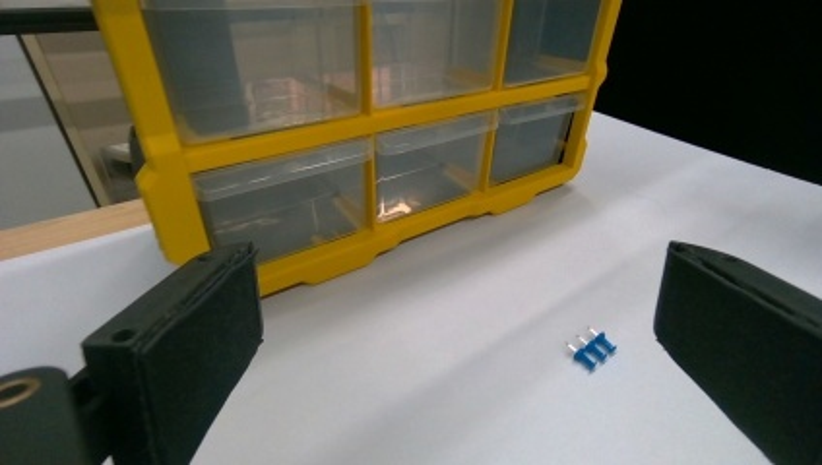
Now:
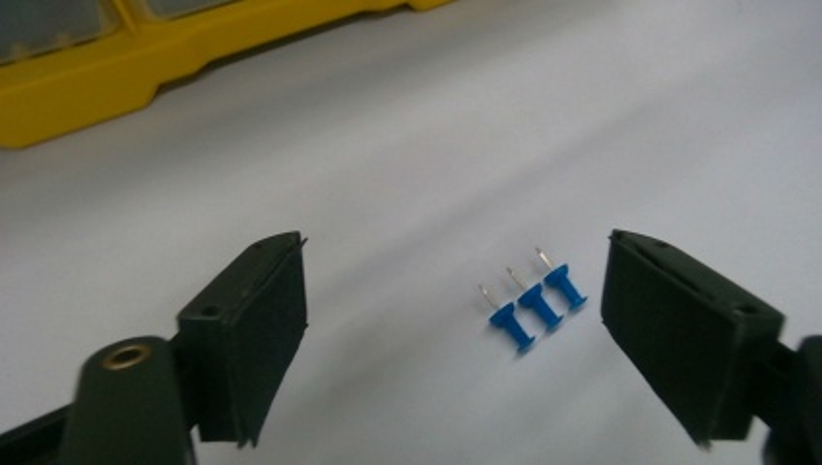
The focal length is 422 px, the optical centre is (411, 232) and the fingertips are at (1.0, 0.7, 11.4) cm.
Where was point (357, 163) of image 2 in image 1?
[486, 292]
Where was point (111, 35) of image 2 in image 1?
[361, 231]
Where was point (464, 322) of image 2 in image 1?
[560, 359]
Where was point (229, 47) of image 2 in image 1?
[409, 235]
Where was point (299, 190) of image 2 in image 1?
[462, 304]
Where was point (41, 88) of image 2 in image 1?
[331, 256]
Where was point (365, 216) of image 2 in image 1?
[499, 315]
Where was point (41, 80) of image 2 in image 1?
[333, 253]
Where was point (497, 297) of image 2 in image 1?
[574, 348]
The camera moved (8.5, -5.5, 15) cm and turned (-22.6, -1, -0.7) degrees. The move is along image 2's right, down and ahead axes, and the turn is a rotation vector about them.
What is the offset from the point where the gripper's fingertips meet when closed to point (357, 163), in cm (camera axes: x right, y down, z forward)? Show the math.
In image 1: (486, 292)
Lens distortion: small
Corrected for the turn = (486, 292) rotated by (22.6, 1, 0.7) degrees = (496, 124)
Disparity in x = 496 - 357 = 139 px
Pixels from centre = 496 - 411 = 85 px
Depth = (focal length * move right - pixels from centre * move ahead) / disparity = (422 * 8.5 - 85 * 15) / 139 = (3587 - 1275) / 139 = 2312 / 139 = 16.6 cm
Right of the camera = (x - centre x) * depth / focal length = (357 - 411) * 16.6 / 422 = -2.1 cm
Down from the camera = (y - centre y) * depth / focal length = (163 - 232) * 16.6 / 422 = -2.7 cm
Offset = (right, down, depth) - fingertips = (-2.1, -2.7, 16.6) - (1.0, 0.7, 11.4) = (-3.1, -3.4, 5.2) cm
Would closing now pinch that exact spot? no
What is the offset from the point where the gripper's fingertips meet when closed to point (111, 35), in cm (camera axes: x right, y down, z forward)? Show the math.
In image 1: (361, 231)
Lens distortion: small
Corrected for the turn = (361, 231) rotated by (22.6, 1, 0.7) degrees = (366, 55)
Disparity in x = 366 - 111 = 255 px
Pixels from centre = 366 - 411 = -45 px
Depth = (focal length * move right - pixels from centre * move ahead) / disparity = (422 * 8.5 - (-45) * 15) / 255 = (3587 - (-675)) / 255 = 4262 / 255 = 16.7 cm
Right of the camera: about -12.0 cm
Down from the camera: about -7.9 cm
Offset = (right, down, depth) - fingertips = (-12.0, -7.9, 16.7) - (1.0, 0.7, 11.4) = (-13.0, -8.6, 5.3) cm
Would closing now pinch that exact spot? no
